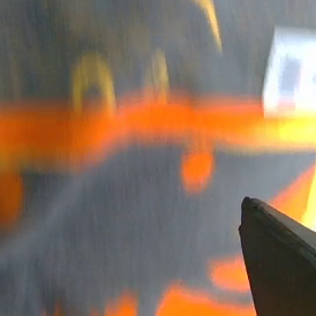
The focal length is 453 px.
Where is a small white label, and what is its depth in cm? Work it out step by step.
Position in the image: (309, 71)
Opposite edges: (300, 114), (312, 32)
Apparent size = √((312 - 300)² + (114 - 32)²) = 83 px
Actual size ≈ 3.8 cm
Distance from the camera = focal length × actual size / apparent size = 453 × 3.8 / 83 = 20.7 cm
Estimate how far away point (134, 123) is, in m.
0.179
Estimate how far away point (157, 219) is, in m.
0.201
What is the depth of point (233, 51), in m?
0.186
